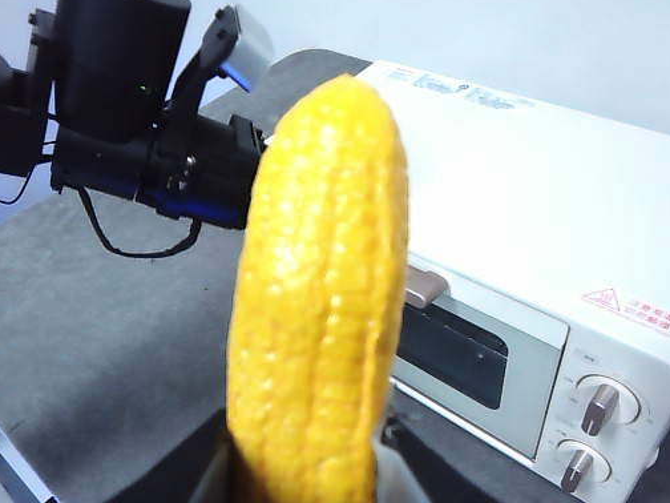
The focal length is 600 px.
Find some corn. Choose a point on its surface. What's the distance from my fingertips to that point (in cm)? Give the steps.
Where the fingertips would meet: at (303, 425), depth ≈ 13.4 cm
Corn: at (318, 292), depth ≈ 10.7 cm
Forward = object depth - fingertip depth = 10.7 - 13.4 = -2.7 cm
Right of the fingertips ≈ 0.3 cm
Down from the fingertips ≈ -2.9 cm
Total distance = sqrt(forward^2 + right^2 + down^2) = sqrt((-2.7)^2 + 0.3^2 + (-2.9)^2) = 4.0 cm
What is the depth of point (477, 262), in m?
0.382
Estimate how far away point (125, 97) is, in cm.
33.1
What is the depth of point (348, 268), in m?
0.107
